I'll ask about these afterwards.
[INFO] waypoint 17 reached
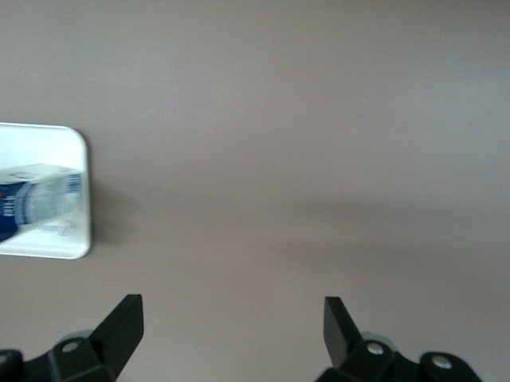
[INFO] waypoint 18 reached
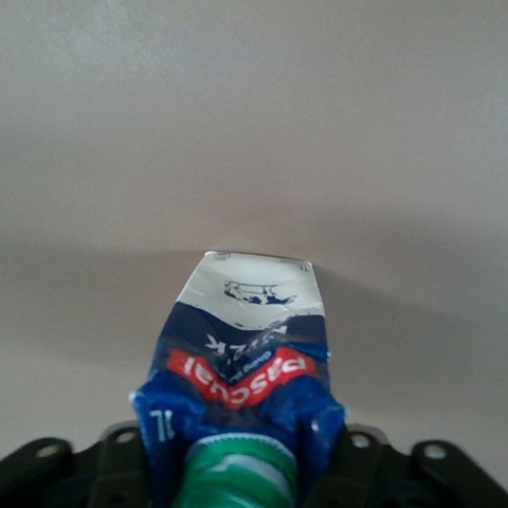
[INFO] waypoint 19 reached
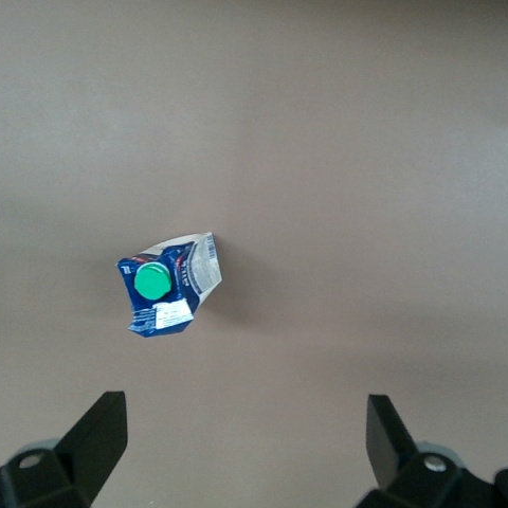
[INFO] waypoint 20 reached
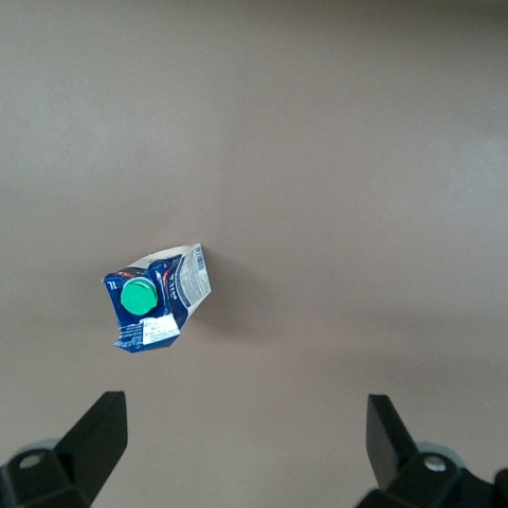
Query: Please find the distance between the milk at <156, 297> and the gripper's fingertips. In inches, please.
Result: 9.3 inches
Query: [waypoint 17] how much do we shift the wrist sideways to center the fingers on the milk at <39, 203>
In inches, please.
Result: Left: 11.1 inches
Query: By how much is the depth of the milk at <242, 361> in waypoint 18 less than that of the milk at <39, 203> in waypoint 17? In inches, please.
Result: 10.7 inches
